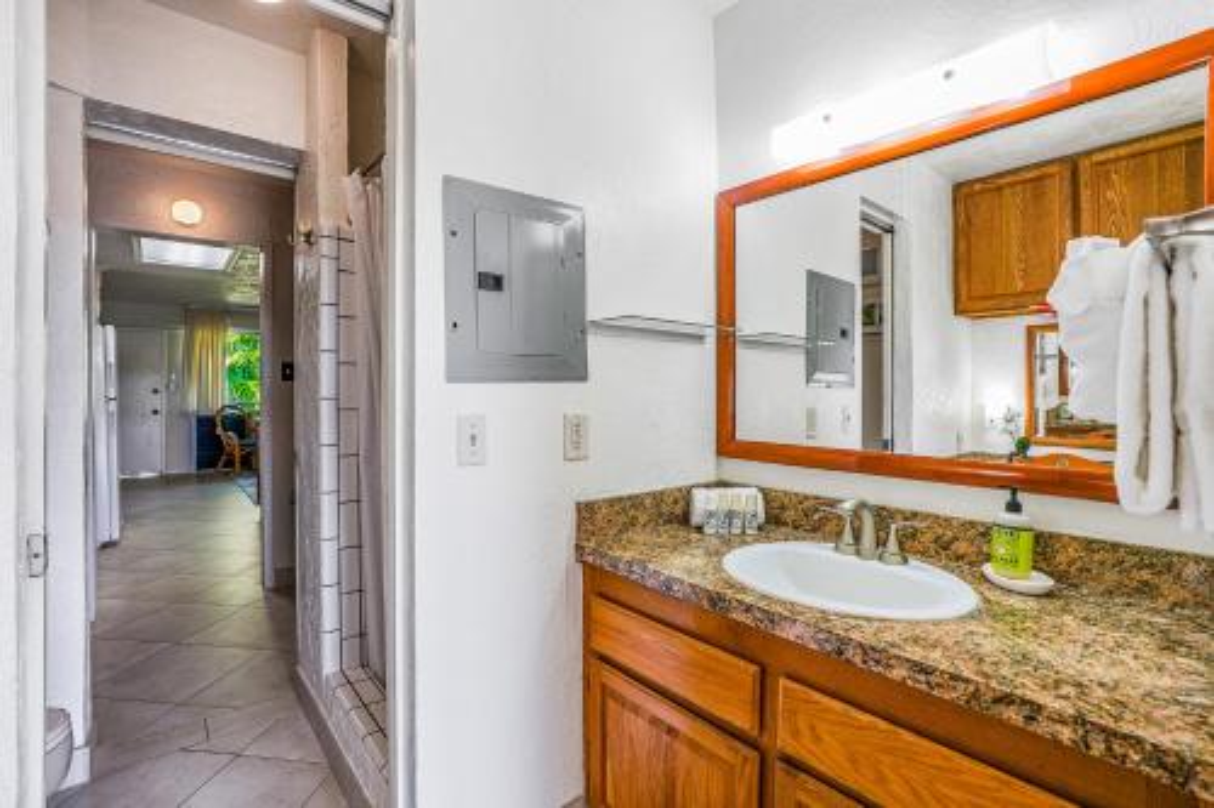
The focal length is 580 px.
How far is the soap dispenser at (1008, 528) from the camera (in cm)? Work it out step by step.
Edge pixels: (1014, 488), (1011, 578)
True size ~ 18.0 cm
Size in pixels = sqrt((1014 - 1011)**2 + (578 - 488)**2) = 90 px
Depth = focal length * true size / size in pixels = 580 * 18.0 / 90 = 116.0 cm
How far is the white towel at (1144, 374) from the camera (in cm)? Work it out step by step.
Edge pixels: (1146, 237), (1144, 515)
True size ~ 39.7 cm
Size in pixels = sqrt((1146 - 1144)**2 + (515 - 237)**2) = 278 px
Depth = focal length * true size / size in pixels = 580 * 39.7 / 278 = 82.8 cm
